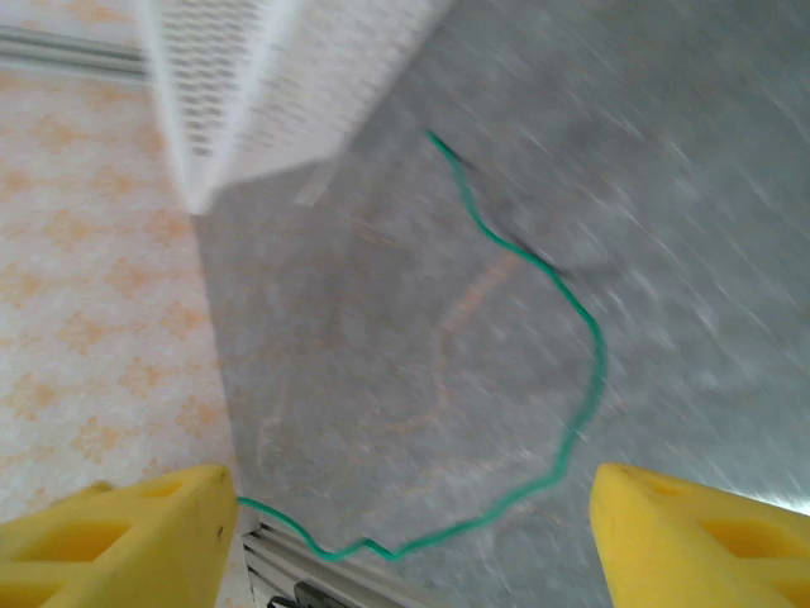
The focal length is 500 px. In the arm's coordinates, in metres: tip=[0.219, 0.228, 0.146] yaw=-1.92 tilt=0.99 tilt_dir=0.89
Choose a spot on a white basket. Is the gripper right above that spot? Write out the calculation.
White basket: at (268, 85)
Where the gripper would land: (727, 364)
Error right in the image ≈ -0.147 m
Error up in the image ≈ 0.104 m
Image right, in the arm's axes = (cos(yaw), sin(yaw)) = (cos(-1.92), sin(-1.92)) = (-0.342, -0.940)
Image up, in the arm's axes = (-sin(yaw), cos(yaw)) = (0.940, -0.342)
Move = error right × image right + error up × image up = -0.147 × (-0.342, -0.940) + 0.104 × (0.940, -0.342) = (0.148, 0.103) m
Goal = tip + move = (0.219, 0.228) + (0.148, 0.103) = (0.367, 0.331) m
Distance to move = √(0.148² + 0.103²) = 0.180 m
Lined up (within 0.02 m)? 0.180 ≥ 0.02, so no
